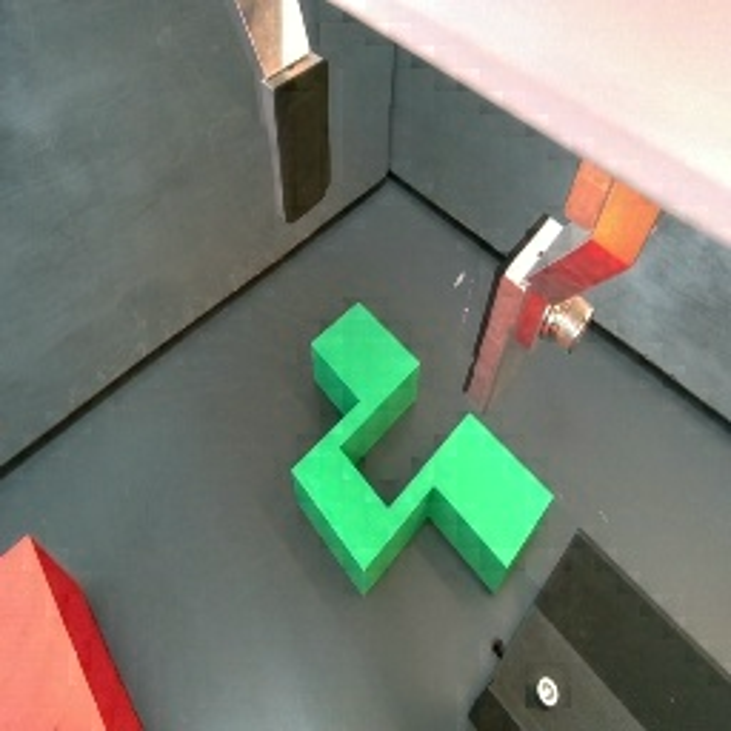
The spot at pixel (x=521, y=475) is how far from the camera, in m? From the lens, the spot at pixel (x=521, y=475) is about 0.255 m away.
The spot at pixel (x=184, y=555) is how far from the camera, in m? From the lens, the spot at pixel (x=184, y=555) is about 0.264 m away.
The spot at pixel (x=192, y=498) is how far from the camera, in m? From the lens, the spot at pixel (x=192, y=498) is about 0.281 m away.
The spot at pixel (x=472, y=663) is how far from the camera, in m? From the lens, the spot at pixel (x=472, y=663) is about 0.235 m away.
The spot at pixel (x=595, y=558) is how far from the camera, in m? From the lens, the spot at pixel (x=595, y=558) is about 0.225 m away.
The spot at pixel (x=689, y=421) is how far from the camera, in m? From the lens, the spot at pixel (x=689, y=421) is about 0.309 m away.
